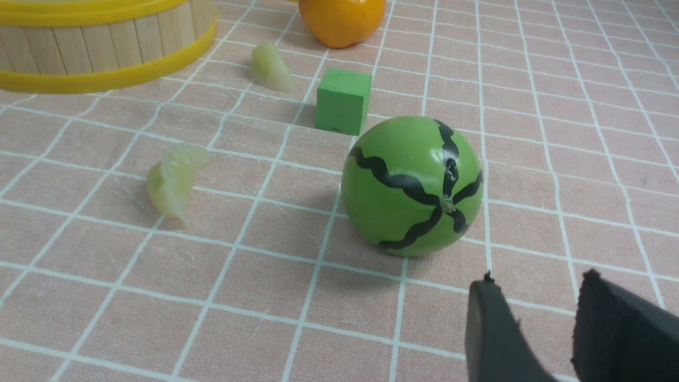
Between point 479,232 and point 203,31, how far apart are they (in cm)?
29.2

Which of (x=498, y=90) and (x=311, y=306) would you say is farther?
(x=498, y=90)

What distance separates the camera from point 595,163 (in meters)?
0.364

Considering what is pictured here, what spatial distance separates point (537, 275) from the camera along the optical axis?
279 mm

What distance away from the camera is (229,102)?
378mm

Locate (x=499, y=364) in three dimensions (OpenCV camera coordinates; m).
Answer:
(0.026, 0.028, 0.082)

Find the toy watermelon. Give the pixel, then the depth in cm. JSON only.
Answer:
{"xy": [411, 186], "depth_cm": 22.9}

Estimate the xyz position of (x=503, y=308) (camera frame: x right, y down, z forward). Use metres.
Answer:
(0.031, 0.022, 0.097)

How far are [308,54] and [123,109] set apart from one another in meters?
0.171

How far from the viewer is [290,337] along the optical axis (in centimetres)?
23.5

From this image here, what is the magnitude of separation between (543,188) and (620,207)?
0.167 feet

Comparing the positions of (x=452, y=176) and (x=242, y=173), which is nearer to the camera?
(x=452, y=176)

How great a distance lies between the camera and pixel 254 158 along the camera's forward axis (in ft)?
1.092

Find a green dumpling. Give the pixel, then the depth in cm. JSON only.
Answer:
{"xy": [172, 180], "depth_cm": 27.8}

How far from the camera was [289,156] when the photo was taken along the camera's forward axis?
33.7cm

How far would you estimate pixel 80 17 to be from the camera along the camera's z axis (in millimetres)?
333

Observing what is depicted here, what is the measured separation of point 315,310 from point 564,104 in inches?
12.03

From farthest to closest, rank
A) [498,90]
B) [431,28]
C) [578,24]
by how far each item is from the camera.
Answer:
1. [578,24]
2. [431,28]
3. [498,90]

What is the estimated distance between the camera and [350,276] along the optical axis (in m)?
0.266
